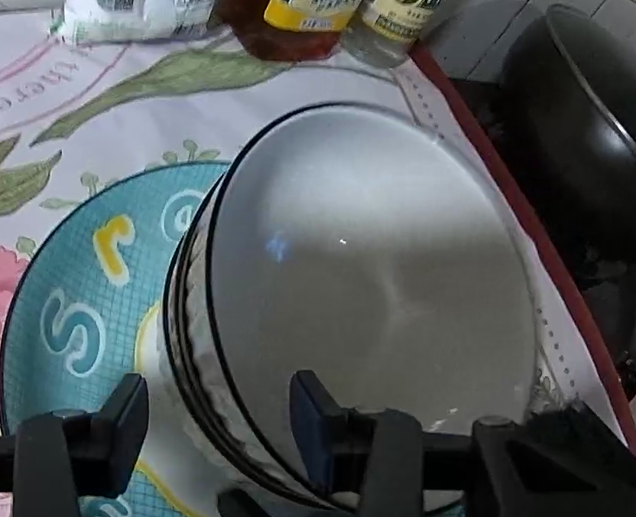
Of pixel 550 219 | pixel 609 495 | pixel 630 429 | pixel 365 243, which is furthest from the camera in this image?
pixel 550 219

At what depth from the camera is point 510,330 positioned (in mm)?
176

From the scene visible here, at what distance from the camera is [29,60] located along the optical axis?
0.287m

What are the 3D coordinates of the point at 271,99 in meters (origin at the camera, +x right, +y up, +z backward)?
(-0.028, 0.103, -0.360)

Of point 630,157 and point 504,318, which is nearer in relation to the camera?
point 504,318

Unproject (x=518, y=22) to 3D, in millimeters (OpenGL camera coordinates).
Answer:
(235, 259, -576)

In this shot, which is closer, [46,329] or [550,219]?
[46,329]

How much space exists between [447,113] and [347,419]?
388 mm

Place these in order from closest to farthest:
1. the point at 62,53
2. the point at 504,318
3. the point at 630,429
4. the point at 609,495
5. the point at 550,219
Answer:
the point at 609,495 < the point at 504,318 < the point at 62,53 < the point at 630,429 < the point at 550,219

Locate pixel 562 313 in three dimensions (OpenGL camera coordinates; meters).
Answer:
(0.184, -0.041, -0.398)

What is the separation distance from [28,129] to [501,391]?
0.252m

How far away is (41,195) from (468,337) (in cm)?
20.1

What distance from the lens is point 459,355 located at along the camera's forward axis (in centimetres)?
18.7

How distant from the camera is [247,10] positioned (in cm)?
36.2

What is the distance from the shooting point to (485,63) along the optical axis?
2.030 ft

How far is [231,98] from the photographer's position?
1.129 ft

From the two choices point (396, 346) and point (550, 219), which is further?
point (550, 219)

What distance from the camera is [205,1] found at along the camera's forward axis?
0.324 m

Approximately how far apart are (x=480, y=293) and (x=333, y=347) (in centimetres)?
5.4

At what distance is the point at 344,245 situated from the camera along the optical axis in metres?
0.198

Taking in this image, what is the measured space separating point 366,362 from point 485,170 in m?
0.290

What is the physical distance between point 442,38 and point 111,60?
1.194 ft

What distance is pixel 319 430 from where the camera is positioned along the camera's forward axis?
115 millimetres
